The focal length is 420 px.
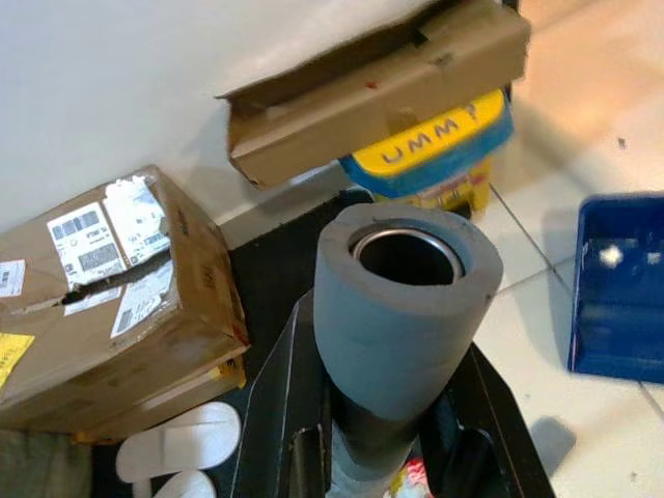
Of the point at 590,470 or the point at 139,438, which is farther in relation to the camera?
the point at 139,438

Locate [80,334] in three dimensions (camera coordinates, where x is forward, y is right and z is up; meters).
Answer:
(0.643, -0.382, -0.141)

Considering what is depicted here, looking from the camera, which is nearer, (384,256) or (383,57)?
(384,256)

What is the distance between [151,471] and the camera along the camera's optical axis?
2.662 feet

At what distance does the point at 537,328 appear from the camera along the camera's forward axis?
2.381 ft

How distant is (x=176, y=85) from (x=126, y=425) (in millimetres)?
628

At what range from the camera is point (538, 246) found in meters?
0.791

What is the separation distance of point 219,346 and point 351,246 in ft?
2.302

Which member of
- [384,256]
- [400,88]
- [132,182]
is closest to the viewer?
[384,256]

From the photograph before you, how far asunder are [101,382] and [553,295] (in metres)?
0.761

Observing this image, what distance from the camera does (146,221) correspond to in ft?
2.366

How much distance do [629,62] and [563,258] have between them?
472mm

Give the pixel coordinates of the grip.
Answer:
(399,300)

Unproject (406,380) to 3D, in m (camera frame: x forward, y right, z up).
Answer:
(0.062, 0.011, -0.020)

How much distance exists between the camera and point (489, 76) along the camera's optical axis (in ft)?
1.918

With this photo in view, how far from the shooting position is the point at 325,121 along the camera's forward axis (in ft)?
1.922

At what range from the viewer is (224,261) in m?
0.824

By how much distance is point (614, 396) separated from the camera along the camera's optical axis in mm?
649
